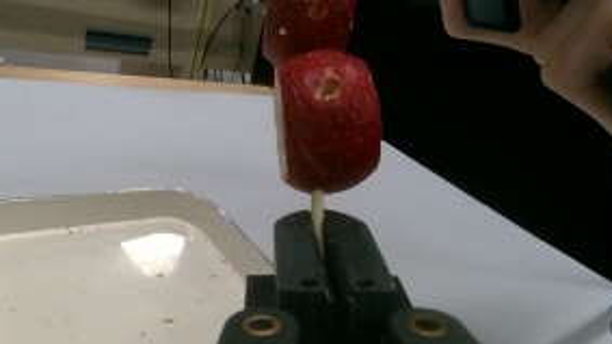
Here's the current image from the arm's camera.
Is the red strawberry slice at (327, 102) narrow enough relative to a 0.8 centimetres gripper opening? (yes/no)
No.
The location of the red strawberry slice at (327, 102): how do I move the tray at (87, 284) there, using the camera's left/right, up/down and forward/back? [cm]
Right by 9.9 centimetres / up by 5.1 centimetres / back by 14.0 centimetres.
